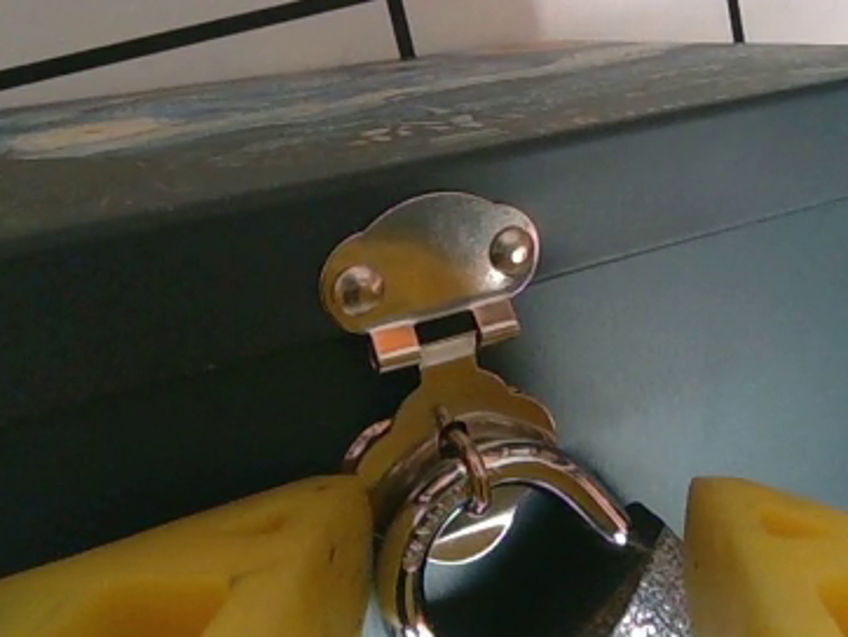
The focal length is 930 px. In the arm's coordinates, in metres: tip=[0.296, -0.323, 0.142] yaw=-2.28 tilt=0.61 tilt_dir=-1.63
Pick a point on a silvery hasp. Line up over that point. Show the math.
Silvery hasp: pixel (434, 265)
Going straight down, the gripper lands at: (510, 510)
Error right in the image ≈ -0.009 m
Error up in the image ≈ 0.027 m
Image right, in the arm's axes = (cos(yaw), sin(yaw)) = (cos(-2.28), sin(-2.28)) = (-0.651, -0.759)
Image up, in the arm's axes = (-sin(yaw), cos(yaw)) = (0.759, -0.651)
Move = error right * image right + error up * image up = -0.009 * (-0.651, -0.759) + 0.027 * (0.759, -0.651) = (0.026, -0.011) m
New position = tip + move = (0.296, -0.323) + (0.026, -0.011) = (0.322, -0.334) m
Length of the move = sqrt(0.026^2 + (-0.011)^2) = 0.028 m
Lined up before moving (within 0.02 m)? 0.028 >= 0.02, so no
